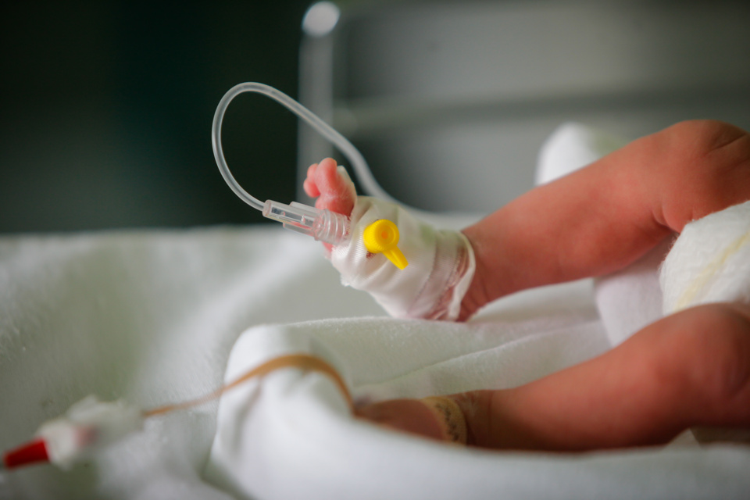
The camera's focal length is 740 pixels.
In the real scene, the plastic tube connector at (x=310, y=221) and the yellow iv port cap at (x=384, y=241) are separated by 27mm, point to point.
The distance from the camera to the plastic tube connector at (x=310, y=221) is 254mm.
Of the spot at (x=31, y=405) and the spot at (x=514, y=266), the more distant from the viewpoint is the spot at (x=514, y=266).
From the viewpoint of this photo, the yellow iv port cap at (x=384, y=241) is 249mm away.
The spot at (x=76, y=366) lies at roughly 275mm from the camera.
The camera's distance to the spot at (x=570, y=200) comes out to 291mm.
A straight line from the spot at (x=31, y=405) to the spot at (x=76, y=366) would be 26mm long.
